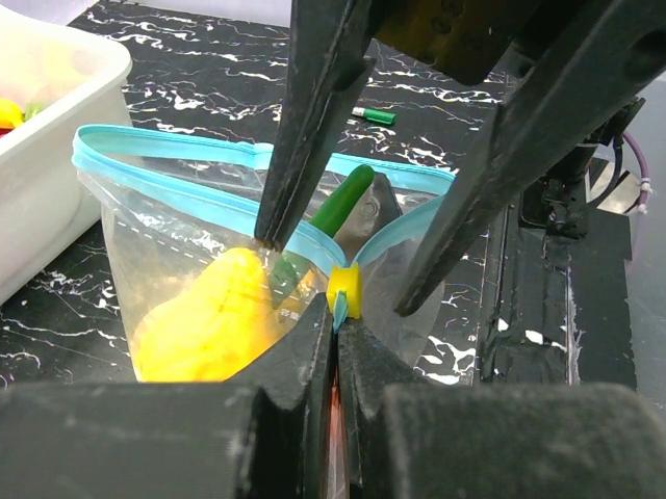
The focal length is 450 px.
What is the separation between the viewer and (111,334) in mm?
400

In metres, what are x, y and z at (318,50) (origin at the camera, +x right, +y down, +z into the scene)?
(-0.003, -0.043, 0.098)

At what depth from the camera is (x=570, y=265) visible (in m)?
0.442

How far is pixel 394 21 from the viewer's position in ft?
0.429

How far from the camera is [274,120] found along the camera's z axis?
586mm

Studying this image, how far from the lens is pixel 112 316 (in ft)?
1.351

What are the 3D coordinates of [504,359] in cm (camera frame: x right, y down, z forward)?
(14.9, 9.5, 38.5)

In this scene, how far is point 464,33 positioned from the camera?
0.128 meters

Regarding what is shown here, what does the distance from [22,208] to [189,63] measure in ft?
1.244

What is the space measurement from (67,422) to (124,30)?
850 millimetres

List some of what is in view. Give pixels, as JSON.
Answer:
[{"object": "yellow toy fruit", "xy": [204, 323]}, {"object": "thin teal-blue zipper strip", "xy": [169, 186]}]

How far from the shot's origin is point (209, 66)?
0.665 metres

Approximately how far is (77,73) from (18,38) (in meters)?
0.082

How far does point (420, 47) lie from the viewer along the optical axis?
13.7 cm

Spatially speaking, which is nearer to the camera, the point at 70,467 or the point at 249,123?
the point at 70,467

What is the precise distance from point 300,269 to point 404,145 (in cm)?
41.8

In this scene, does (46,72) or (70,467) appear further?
(46,72)

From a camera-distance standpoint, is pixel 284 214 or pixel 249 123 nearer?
pixel 284 214
